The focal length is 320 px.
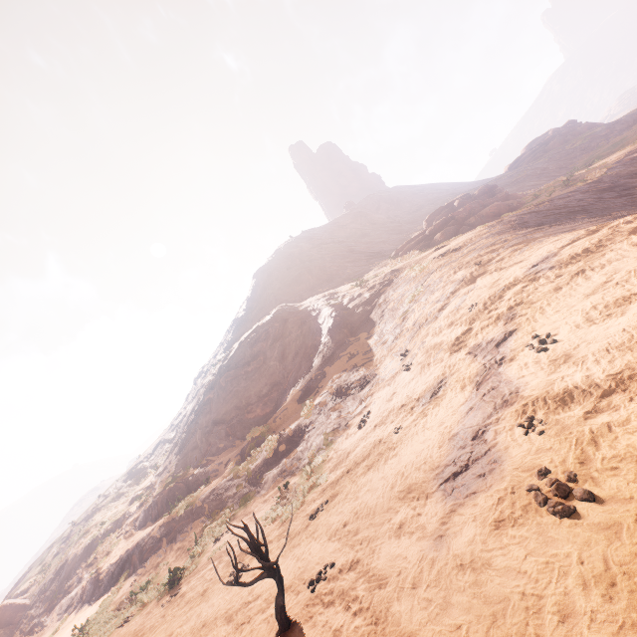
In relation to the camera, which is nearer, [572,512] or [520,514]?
[572,512]

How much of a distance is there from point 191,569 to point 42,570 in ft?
107

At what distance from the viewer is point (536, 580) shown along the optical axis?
3367 millimetres

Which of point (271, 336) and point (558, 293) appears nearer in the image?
point (558, 293)

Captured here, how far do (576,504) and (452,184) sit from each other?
289 feet

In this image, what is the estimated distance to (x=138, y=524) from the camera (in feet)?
72.3

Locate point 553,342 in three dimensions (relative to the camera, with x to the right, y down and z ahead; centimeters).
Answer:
(517, 54, 700)

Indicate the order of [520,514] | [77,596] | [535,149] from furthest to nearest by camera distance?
1. [535,149]
2. [77,596]
3. [520,514]

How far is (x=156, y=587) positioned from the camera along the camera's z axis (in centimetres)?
1313

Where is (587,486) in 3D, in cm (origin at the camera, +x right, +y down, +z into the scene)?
(329, 205, 389)

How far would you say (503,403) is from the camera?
661cm

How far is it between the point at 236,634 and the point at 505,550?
18.6ft

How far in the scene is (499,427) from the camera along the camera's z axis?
241 inches

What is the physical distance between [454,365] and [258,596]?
773cm

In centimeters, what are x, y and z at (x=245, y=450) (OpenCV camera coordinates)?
(-428, 771, 1862)

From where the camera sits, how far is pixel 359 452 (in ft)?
35.1

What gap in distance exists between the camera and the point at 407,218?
62875mm

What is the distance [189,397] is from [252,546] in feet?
149

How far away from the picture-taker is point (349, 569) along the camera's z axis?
5707 mm

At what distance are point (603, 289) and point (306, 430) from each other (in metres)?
12.5

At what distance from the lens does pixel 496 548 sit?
13.2ft

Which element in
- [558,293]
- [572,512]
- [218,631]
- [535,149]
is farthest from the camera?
[535,149]

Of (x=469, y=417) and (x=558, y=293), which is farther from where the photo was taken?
(x=558, y=293)
